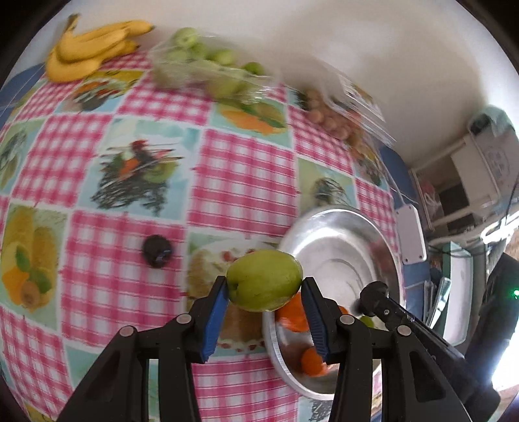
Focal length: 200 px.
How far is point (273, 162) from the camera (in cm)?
23.7
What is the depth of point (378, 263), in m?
0.260
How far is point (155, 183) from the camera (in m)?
0.170
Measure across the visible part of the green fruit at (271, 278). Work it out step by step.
Real size ≈ 4.3 cm
Opposite edges: (227, 286), (303, 274)
Size in the image = √((303 - 227)² + (286 - 274)²) = 77 px
